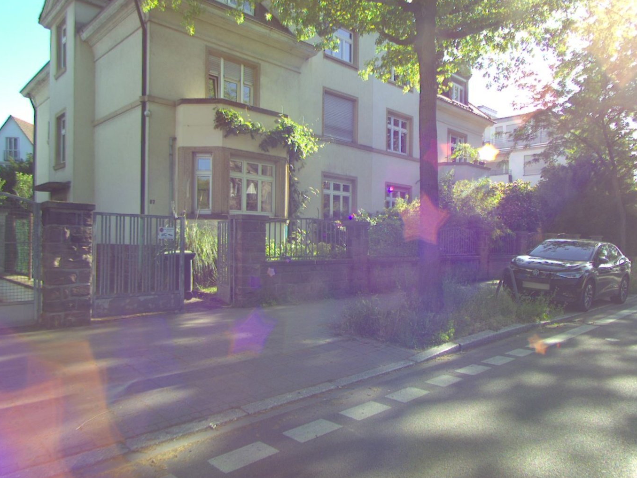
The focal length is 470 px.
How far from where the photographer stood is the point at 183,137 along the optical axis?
13256 mm

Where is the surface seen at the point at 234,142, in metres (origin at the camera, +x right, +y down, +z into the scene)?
(-2.47, -2.71, 13.50)

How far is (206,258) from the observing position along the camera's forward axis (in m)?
12.1

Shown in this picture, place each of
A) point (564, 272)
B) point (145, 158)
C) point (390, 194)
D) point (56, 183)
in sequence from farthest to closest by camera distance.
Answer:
point (390, 194), point (56, 183), point (145, 158), point (564, 272)

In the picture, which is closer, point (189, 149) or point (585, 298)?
point (585, 298)

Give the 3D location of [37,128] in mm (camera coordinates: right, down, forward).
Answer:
(-13183, -4981, 21466)

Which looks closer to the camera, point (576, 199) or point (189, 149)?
point (189, 149)

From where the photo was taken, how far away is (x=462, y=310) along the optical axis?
8.14m

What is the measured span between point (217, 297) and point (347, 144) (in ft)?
34.0

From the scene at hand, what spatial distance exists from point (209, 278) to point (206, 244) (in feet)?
2.78

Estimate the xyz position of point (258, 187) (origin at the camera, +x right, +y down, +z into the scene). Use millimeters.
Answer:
(-2346, -1917, 17992)

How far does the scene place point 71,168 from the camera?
15652mm

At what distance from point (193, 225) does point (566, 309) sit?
9.29 metres

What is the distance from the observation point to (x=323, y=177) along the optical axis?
17886 millimetres

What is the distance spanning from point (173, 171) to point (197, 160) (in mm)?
2301

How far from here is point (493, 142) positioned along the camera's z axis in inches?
1675

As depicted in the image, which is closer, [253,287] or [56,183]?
[253,287]

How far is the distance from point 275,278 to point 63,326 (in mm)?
4138

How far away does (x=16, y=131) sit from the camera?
5209cm

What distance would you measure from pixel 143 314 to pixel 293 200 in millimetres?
9487

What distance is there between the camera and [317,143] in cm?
1623

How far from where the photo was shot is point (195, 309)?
8.71m

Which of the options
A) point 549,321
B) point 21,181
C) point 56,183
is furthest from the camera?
point 21,181
